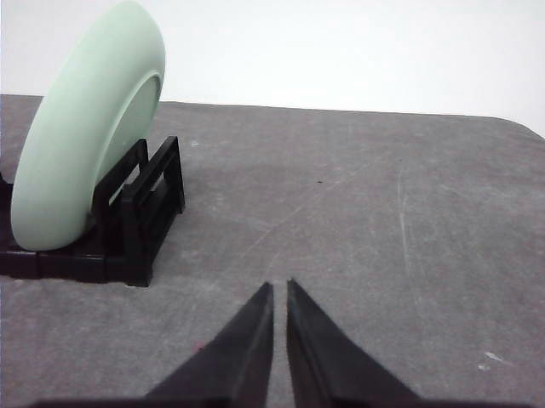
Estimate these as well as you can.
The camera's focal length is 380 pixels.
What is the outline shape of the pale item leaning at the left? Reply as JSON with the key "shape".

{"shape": "round"}

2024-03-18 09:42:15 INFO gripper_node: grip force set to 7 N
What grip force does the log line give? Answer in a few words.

7 N

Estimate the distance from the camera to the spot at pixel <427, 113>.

70.4 centimeters

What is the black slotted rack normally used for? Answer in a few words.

Holding dishes upright

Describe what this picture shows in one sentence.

A pale green dish stands upright in a black rack at the left of a worn grey surface, with the dark tips of a gripper at the bottom edge.

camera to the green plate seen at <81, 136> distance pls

22.1 centimeters

